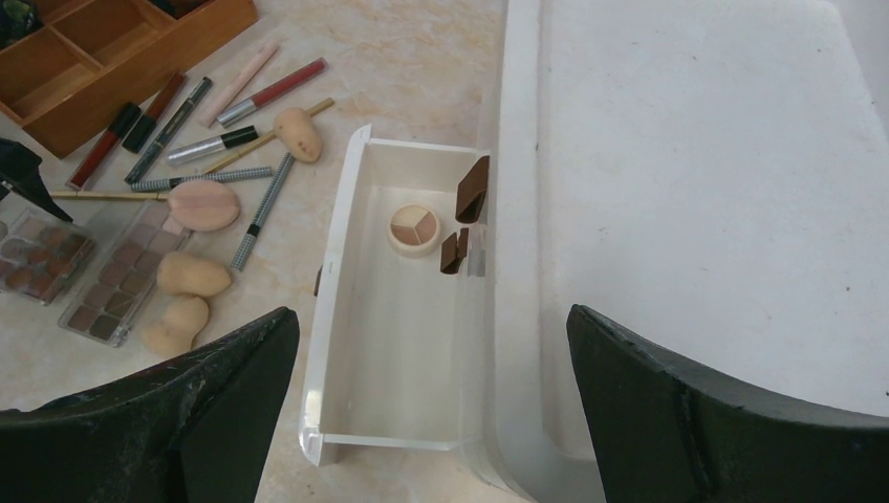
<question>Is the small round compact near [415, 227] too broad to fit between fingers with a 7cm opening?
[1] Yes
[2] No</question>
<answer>2</answer>
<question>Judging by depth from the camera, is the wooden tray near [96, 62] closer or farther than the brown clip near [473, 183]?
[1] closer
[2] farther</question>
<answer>2</answer>
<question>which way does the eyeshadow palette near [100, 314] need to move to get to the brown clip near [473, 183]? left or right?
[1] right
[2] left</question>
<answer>1</answer>
